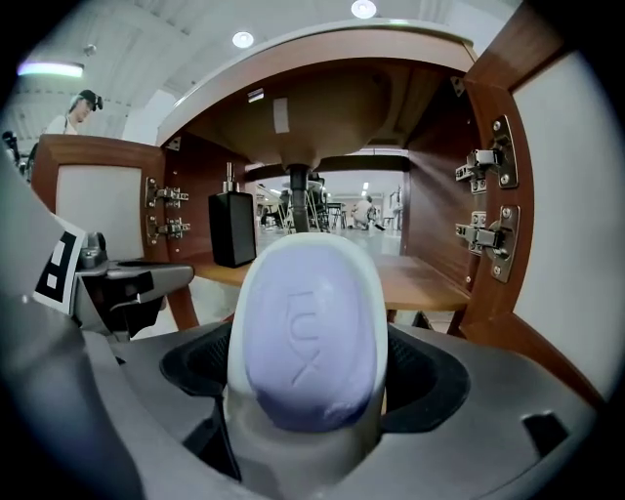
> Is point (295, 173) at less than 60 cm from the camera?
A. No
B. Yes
B. Yes
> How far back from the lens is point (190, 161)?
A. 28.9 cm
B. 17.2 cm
A. 28.9 cm
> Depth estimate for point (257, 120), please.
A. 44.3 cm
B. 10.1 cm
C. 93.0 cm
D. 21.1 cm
D. 21.1 cm
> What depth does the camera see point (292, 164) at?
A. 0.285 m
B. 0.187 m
A. 0.285 m
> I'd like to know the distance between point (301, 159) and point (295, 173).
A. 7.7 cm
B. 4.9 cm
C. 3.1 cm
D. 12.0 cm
C. 3.1 cm
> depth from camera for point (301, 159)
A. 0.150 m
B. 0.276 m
B. 0.276 m
